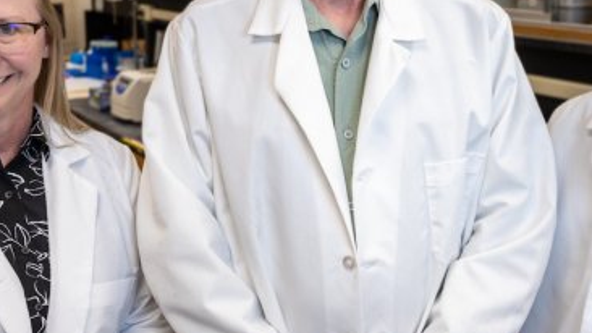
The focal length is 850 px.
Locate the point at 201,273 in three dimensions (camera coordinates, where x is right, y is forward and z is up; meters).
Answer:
(-0.13, 1.24, -0.15)

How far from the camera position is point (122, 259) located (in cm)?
130

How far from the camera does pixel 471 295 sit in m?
1.24

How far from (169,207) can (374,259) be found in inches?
12.1

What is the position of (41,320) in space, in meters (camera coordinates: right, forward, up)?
(-0.35, 1.22, -0.21)

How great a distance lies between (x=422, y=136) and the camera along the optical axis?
1269 mm

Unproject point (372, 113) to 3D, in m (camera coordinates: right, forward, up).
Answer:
(0.11, 1.25, 0.08)

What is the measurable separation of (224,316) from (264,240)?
0.13 metres

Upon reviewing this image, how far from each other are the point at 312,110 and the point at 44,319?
18.7 inches

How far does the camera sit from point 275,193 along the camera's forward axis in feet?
4.16

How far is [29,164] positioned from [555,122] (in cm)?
84

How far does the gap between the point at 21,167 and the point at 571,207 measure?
829 millimetres

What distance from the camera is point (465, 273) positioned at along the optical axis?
4.14ft

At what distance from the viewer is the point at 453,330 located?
48.2 inches

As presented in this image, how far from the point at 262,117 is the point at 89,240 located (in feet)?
1.00

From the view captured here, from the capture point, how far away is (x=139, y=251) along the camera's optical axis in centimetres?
130

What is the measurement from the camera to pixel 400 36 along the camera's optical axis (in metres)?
1.29

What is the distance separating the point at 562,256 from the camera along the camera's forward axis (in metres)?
1.30
